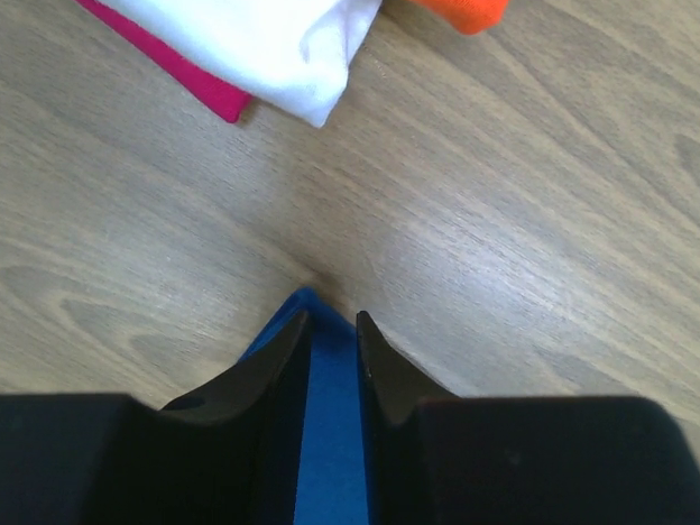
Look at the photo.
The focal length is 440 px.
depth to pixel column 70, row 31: 138 mm
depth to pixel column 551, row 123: 156 mm
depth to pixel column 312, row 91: 114 mm
